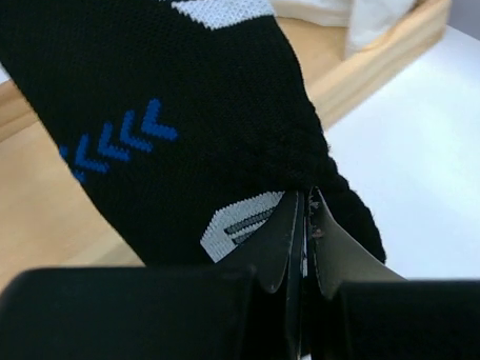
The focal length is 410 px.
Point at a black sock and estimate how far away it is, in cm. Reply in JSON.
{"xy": [122, 15], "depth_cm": 12.1}
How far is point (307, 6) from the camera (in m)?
0.465
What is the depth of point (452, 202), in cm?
34.0
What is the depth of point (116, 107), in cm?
12.4
